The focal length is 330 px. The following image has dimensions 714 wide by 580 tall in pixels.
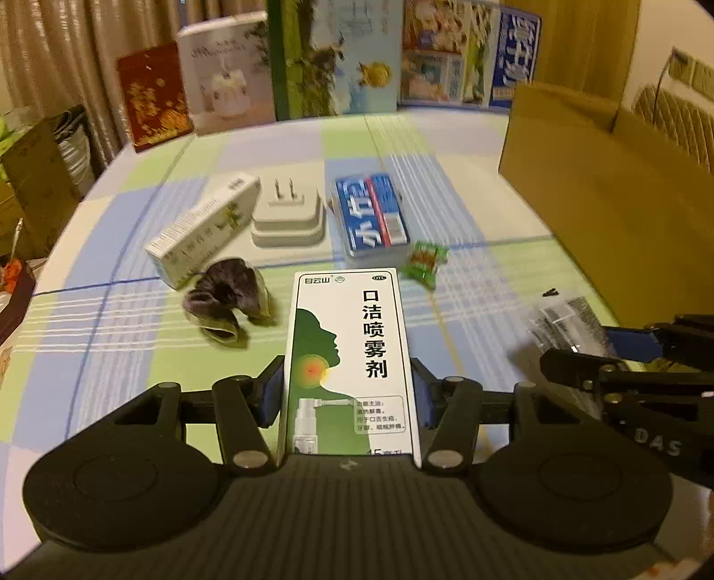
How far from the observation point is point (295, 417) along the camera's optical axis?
0.116 metres

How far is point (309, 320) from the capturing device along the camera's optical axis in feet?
0.476

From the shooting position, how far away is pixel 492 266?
0.892 feet

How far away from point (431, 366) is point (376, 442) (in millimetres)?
111

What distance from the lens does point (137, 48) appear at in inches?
35.39

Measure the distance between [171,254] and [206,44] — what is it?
34.4 cm

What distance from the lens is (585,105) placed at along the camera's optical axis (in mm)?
304

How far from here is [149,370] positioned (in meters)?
0.203

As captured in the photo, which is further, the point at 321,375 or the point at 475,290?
the point at 475,290

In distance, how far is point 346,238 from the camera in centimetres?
25.6

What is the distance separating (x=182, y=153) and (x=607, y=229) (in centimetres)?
53.4

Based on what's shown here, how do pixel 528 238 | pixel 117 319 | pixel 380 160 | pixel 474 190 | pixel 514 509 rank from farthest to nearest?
pixel 380 160, pixel 474 190, pixel 528 238, pixel 117 319, pixel 514 509

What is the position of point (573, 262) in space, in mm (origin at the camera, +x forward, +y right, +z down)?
(276, 223, -20)

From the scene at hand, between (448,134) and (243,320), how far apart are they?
40.5 centimetres

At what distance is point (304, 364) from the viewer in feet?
0.427

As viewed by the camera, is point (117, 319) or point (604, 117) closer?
point (117, 319)

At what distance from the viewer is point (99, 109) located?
3.187ft

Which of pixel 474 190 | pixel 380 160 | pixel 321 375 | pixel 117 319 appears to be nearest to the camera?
pixel 321 375

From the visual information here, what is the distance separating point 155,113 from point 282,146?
23.0cm

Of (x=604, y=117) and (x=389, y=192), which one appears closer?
(x=389, y=192)

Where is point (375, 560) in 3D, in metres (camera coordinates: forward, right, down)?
(0.036, 0.004, 0.041)

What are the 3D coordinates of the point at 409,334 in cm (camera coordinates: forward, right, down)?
(22.8, 4.3, 3.6)

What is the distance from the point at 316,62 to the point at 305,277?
1.349 feet
